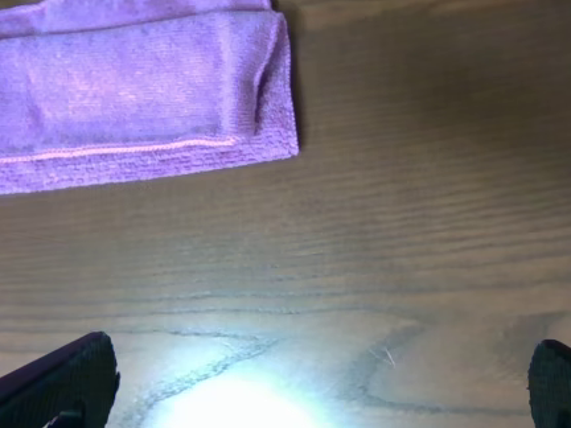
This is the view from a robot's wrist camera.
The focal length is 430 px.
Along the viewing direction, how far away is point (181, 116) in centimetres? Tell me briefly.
Depth: 25.5 centimetres.
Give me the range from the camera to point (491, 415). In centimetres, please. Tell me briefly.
About 23.0 centimetres.
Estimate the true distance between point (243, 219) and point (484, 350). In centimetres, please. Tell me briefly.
~15.7 centimetres
